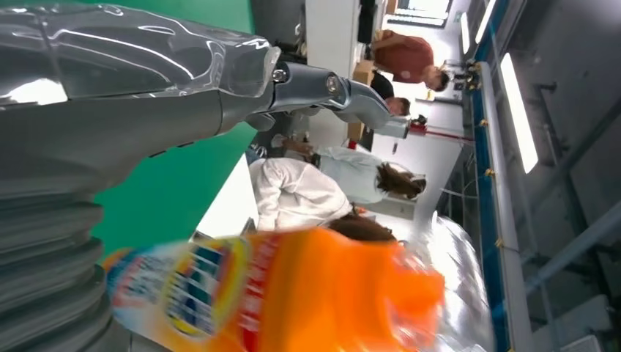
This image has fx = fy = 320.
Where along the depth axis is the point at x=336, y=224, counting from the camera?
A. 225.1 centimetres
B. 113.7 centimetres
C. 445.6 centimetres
B
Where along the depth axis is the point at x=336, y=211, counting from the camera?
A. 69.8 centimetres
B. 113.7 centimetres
B
